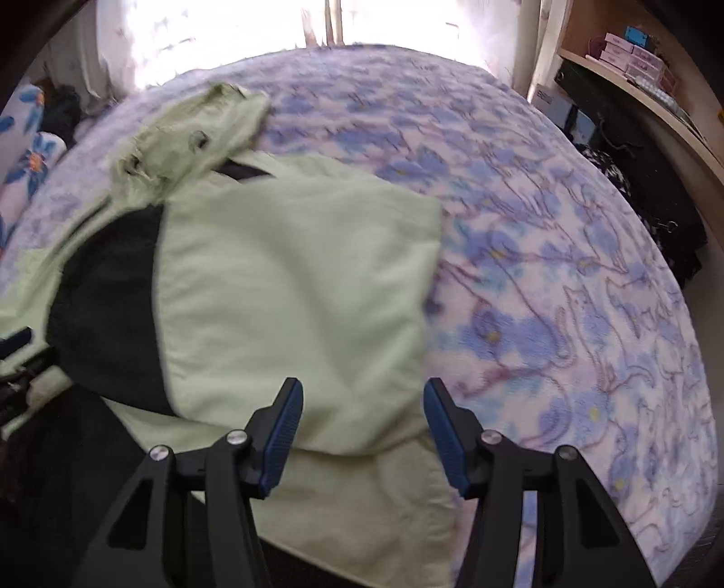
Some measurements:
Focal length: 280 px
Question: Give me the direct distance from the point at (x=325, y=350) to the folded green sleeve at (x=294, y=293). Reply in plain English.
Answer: Estimated: 1.8 inches.

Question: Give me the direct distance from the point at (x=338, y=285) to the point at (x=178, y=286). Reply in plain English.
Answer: Estimated: 5.1 inches.

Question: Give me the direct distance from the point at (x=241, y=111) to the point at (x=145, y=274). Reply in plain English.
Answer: Estimated: 10.6 inches.

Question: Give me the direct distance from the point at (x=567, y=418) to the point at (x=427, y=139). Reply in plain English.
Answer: Estimated: 13.5 inches.

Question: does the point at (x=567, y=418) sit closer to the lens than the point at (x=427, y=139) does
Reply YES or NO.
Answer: YES

